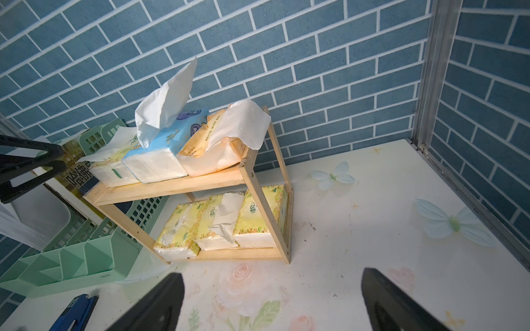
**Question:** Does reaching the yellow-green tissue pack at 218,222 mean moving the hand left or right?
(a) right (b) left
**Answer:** b

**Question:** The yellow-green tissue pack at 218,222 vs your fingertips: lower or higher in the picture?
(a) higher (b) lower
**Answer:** a

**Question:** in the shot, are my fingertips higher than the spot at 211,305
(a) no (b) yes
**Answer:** b

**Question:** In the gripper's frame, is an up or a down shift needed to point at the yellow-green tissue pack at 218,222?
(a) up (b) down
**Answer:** b

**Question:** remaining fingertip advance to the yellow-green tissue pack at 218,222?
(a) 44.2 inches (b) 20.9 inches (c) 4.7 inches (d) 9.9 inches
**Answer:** d

